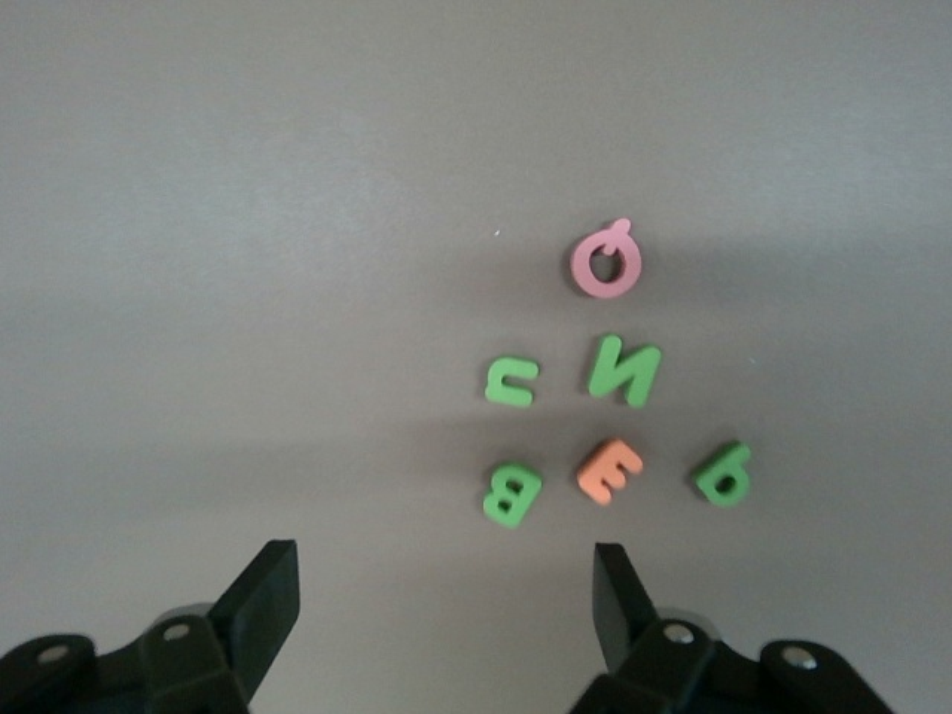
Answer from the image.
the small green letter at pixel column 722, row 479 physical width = 3 cm
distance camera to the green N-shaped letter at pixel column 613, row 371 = 29 cm
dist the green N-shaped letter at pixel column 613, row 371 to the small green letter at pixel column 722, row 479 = 9 cm
